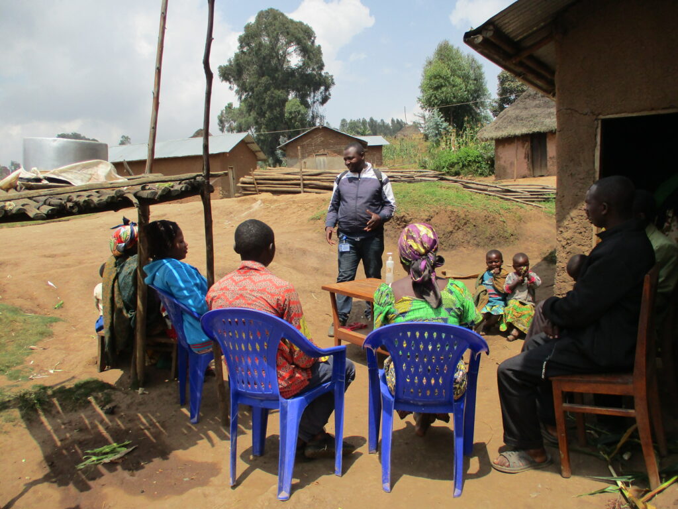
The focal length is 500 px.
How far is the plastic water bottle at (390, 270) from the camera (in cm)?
465.2
